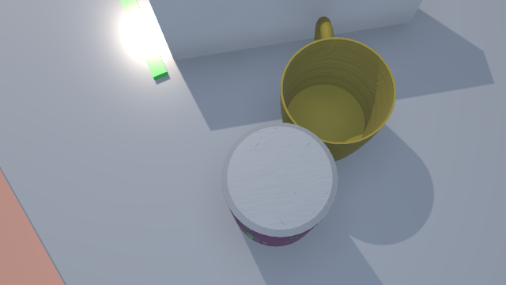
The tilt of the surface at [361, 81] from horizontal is 85°.
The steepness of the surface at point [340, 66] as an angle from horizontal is 85°.
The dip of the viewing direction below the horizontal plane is 74°.
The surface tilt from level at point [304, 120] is 0°.
